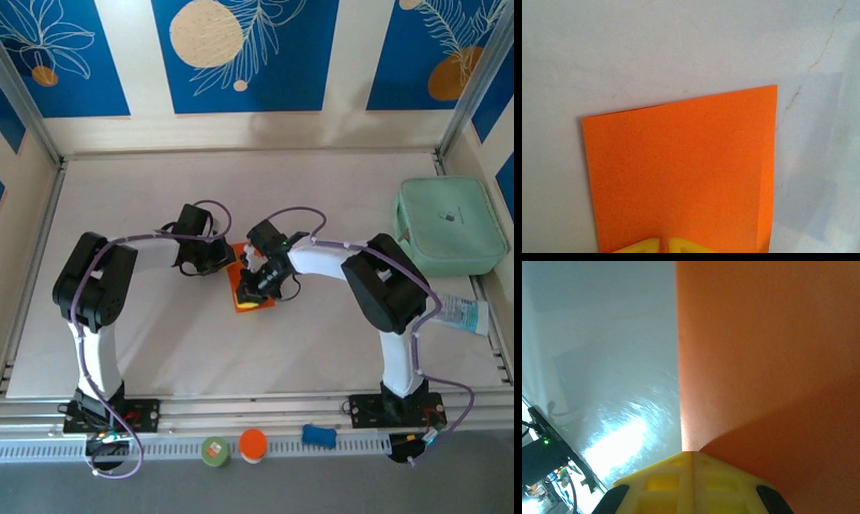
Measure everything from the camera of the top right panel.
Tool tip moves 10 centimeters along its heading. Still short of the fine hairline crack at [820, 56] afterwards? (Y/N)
N
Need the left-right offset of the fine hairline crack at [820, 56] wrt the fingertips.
Right by 9.0 centimeters
